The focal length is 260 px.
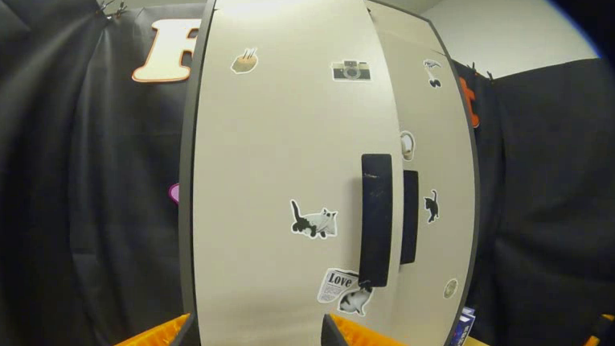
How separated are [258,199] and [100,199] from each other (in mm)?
538

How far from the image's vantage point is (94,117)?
52.9cm

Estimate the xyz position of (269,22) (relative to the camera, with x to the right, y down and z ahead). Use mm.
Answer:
(-42, -257, 321)

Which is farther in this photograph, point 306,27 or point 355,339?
point 306,27

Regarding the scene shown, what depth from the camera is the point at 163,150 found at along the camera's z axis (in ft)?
1.950

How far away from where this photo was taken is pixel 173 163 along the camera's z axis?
23.63 inches

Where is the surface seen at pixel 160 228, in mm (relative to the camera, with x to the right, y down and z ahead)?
(-380, 156, 574)

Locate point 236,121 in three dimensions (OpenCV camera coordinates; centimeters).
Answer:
(-8.1, -7.2, 29.2)

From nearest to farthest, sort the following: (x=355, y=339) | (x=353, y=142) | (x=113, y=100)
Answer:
(x=355, y=339) → (x=353, y=142) → (x=113, y=100)

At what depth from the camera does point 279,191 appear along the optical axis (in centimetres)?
28.7

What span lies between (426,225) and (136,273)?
2.292ft

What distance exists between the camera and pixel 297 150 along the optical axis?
297 millimetres

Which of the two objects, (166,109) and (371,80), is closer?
(371,80)

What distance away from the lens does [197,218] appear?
26.9 cm

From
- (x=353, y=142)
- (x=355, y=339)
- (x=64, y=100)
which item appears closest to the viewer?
(x=355, y=339)

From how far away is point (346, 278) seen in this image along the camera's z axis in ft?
0.928

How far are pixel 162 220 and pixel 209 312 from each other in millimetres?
420

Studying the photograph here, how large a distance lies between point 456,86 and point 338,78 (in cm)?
29.5

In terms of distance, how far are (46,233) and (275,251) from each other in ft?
1.807

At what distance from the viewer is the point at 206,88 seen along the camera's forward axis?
29.4cm

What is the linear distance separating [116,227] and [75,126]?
1.151 feet

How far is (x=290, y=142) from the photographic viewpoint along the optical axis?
29.7 cm

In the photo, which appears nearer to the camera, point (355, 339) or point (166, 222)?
point (355, 339)
